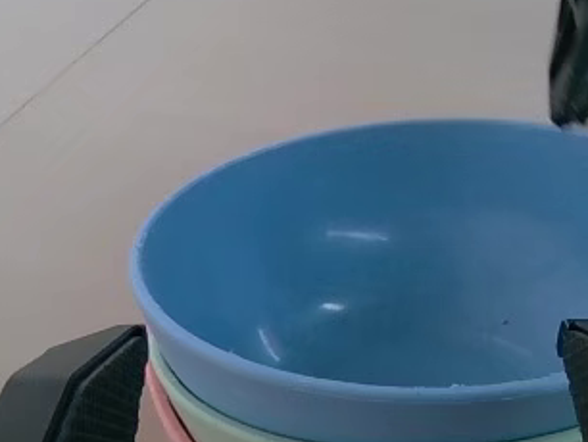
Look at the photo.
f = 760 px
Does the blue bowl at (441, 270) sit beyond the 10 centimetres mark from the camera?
yep

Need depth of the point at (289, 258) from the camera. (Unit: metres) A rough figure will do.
about 0.23 metres

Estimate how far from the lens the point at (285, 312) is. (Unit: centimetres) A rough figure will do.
about 23 centimetres

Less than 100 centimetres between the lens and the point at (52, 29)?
yep

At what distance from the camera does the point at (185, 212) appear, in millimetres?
about 202 millimetres

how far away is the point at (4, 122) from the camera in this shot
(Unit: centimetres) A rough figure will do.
about 37 centimetres

